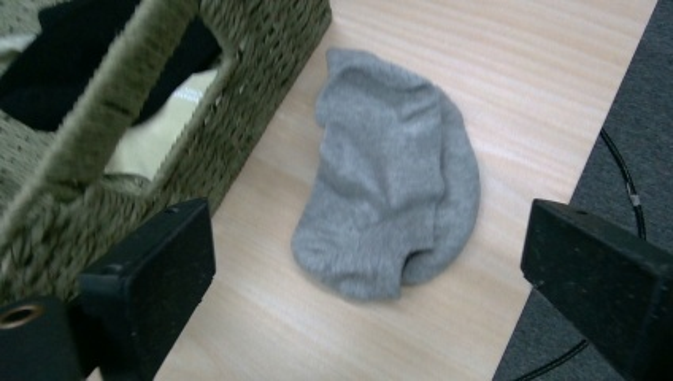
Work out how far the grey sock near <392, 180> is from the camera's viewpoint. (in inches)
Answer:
It's 8.0 inches away.
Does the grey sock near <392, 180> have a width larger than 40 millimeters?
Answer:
Yes
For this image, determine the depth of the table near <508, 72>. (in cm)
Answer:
It's roughly 22.3 centimeters from the lens.
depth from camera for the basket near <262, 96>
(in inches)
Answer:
The camera is 8.3 inches from the basket near <262, 96>.
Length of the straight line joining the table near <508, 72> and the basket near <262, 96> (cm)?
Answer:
The distance is about 15.9 centimeters.
